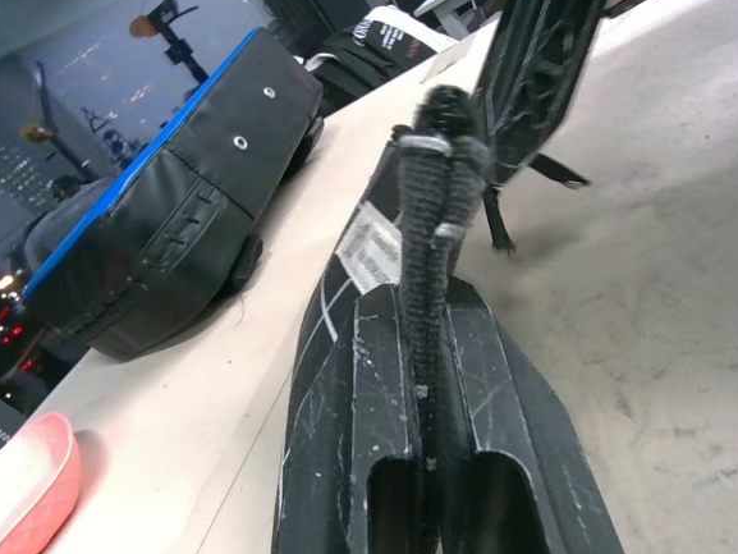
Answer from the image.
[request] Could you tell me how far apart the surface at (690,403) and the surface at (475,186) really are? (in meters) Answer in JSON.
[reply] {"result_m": 0.11}
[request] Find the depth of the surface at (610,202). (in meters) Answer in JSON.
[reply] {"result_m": 0.22}
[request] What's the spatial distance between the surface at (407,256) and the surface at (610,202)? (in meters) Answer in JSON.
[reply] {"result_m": 0.18}
